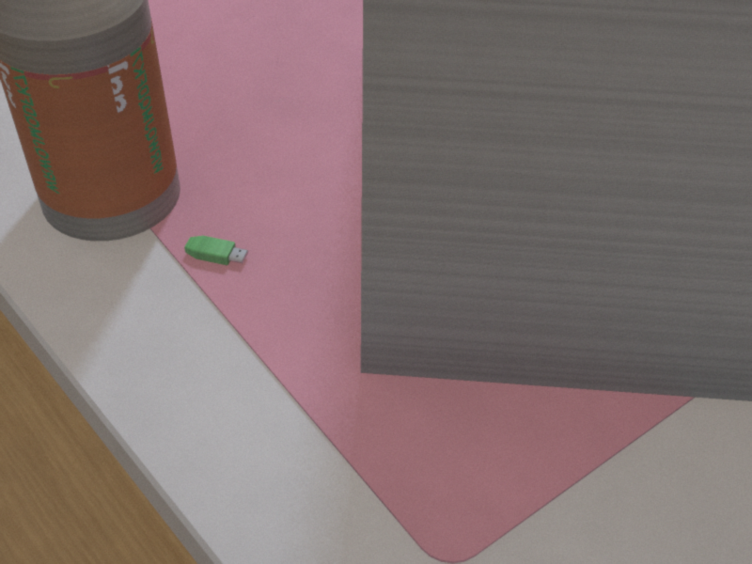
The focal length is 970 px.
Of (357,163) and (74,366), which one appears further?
(357,163)

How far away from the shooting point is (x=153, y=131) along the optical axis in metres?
0.441

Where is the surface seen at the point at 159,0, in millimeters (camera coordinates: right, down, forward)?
(-138, -179, 615)

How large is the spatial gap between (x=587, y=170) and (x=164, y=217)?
0.232m

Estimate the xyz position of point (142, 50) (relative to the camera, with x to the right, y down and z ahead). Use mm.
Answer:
(-100, -99, 413)

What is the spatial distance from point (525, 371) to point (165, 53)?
308mm

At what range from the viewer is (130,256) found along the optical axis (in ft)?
1.509

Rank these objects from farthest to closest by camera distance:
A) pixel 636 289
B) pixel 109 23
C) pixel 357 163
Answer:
pixel 357 163
pixel 109 23
pixel 636 289

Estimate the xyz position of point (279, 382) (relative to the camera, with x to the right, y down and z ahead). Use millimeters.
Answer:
(-41, 42, 410)

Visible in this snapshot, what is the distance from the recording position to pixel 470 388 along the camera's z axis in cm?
40.7

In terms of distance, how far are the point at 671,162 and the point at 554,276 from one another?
6.5 cm

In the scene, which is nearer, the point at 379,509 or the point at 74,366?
the point at 379,509

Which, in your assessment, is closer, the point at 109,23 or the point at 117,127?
the point at 109,23

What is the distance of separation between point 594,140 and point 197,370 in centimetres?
19.6

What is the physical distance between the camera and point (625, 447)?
0.390m

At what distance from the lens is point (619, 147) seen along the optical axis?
0.315 m

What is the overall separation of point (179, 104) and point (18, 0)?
0.162 metres

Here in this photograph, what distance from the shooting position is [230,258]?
452 mm

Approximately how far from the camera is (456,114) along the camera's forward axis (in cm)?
31.0

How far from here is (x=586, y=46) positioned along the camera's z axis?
0.948 ft

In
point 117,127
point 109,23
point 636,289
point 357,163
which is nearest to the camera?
point 636,289

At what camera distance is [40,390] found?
151.6 cm

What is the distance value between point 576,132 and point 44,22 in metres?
0.215
